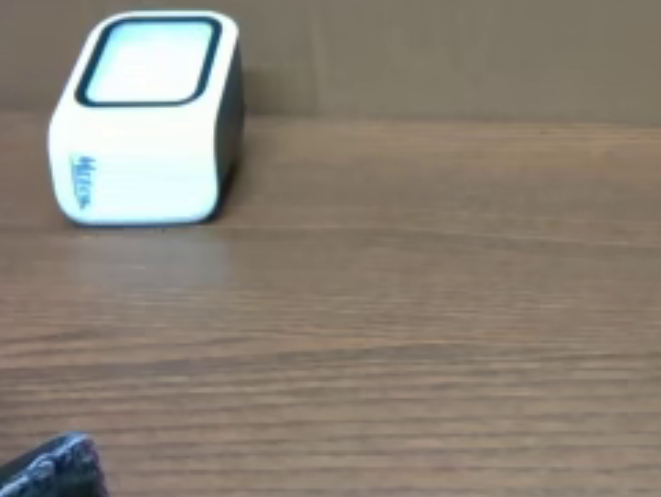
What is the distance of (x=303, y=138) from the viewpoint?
0.629 metres

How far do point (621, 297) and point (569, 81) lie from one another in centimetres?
22.2

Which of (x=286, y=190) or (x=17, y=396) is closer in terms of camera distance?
(x=17, y=396)

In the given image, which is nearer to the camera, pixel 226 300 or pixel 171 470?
pixel 171 470

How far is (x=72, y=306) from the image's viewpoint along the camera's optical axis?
47.7 centimetres

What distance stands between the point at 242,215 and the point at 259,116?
0.148 meters

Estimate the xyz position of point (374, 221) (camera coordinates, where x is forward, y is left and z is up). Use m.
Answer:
(0.520, -0.027, 0.016)

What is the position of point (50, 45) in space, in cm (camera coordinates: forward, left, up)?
(68.6, 19.5, 14.8)

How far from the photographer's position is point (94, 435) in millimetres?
393

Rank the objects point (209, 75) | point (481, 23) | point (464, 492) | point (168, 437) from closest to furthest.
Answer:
point (464, 492) < point (168, 437) < point (209, 75) < point (481, 23)

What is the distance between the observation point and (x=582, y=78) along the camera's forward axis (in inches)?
23.40

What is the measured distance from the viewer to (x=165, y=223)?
0.539m

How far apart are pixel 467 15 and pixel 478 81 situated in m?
0.048

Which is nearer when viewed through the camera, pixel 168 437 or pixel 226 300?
pixel 168 437

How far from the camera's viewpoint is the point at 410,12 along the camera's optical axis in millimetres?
603

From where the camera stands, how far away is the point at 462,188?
1.781 feet

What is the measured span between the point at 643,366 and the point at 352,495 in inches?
5.45

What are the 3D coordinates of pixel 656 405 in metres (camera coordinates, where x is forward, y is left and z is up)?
(0.362, -0.136, -0.067)

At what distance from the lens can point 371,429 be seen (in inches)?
14.71

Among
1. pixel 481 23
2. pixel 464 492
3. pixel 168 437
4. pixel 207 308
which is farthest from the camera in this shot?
pixel 481 23

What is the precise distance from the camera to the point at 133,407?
40.5 centimetres

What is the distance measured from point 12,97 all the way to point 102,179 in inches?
9.16

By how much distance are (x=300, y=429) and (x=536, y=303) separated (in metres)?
0.131
